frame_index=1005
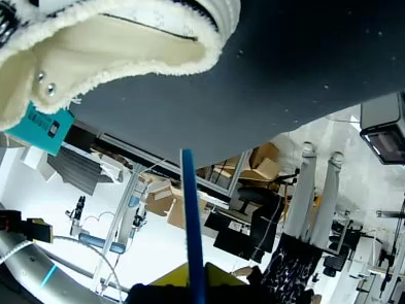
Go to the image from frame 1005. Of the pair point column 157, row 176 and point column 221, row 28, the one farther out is point column 157, row 176.
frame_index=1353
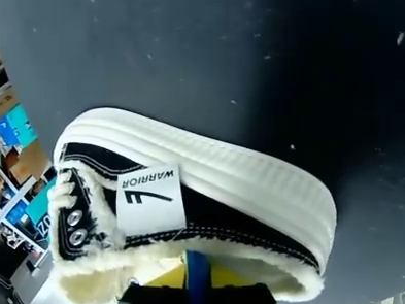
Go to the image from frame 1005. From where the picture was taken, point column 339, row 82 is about 139 millimeters away.
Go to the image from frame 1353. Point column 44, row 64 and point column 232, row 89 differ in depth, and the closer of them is point column 232, row 89.
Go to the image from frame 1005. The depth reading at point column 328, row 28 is 103 millimeters.
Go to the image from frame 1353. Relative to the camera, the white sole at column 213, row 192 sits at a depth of 100 millimeters.
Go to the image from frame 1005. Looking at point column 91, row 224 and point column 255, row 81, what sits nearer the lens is point column 255, row 81.
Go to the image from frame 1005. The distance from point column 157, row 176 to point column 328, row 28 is 1402 millimeters.
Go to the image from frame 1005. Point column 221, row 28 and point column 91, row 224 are 3488 millimeters apart.
